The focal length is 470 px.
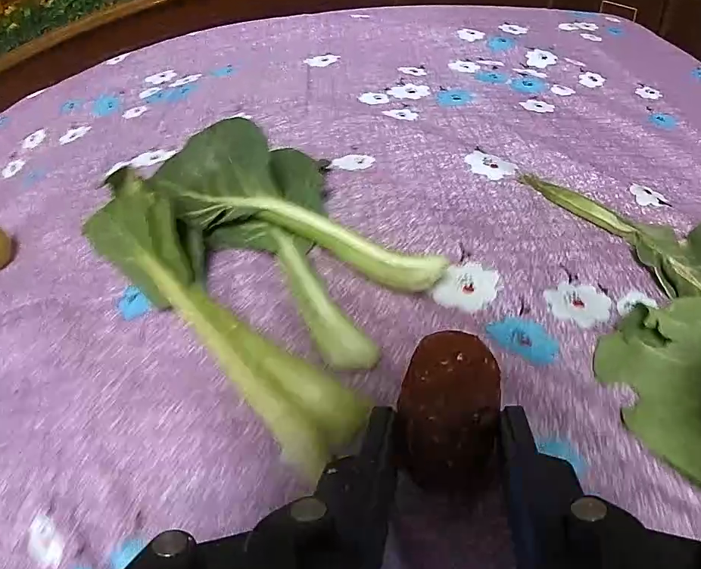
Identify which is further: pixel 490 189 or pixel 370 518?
pixel 490 189

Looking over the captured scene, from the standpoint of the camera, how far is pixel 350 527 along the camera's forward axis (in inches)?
3.02

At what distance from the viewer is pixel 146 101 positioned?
1.066 feet

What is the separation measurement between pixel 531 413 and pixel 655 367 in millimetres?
46

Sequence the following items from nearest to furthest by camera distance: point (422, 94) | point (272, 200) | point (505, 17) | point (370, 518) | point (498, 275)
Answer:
1. point (370, 518)
2. point (498, 275)
3. point (272, 200)
4. point (422, 94)
5. point (505, 17)

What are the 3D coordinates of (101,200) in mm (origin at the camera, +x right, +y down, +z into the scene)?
(-145, -48, 237)

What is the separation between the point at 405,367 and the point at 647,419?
79mm

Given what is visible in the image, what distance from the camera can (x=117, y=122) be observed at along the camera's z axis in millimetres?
306

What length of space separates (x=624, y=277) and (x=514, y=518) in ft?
0.41

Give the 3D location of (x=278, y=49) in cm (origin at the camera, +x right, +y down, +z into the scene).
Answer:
(-6.9, -19.6, 35.5)

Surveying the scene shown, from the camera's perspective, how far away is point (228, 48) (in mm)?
369

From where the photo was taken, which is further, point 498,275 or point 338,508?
point 498,275

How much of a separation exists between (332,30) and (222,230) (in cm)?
27.4

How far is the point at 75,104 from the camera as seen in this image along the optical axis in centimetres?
34.9

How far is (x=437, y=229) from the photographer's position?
0.19 meters

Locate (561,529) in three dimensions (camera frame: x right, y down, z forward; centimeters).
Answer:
(3.6, 4.4, 6.8)

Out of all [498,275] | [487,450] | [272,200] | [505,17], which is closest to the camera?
[487,450]

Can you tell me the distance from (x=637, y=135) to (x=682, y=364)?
0.590 feet

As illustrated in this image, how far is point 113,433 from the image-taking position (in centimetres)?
13.9

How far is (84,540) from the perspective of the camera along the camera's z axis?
114 millimetres

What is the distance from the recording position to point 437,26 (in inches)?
14.41

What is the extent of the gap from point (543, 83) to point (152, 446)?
31.2cm

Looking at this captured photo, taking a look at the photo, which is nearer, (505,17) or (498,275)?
(498,275)
